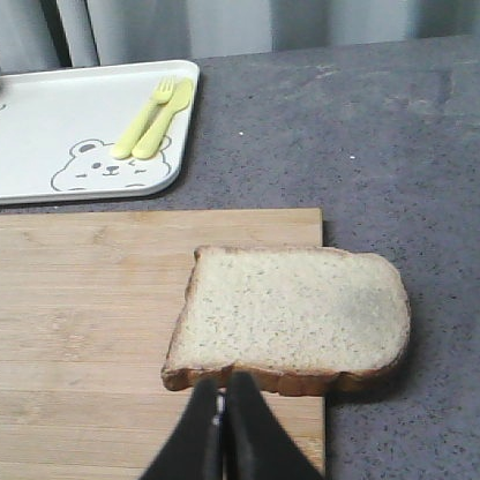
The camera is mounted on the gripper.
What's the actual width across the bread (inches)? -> About 5.3 inches.
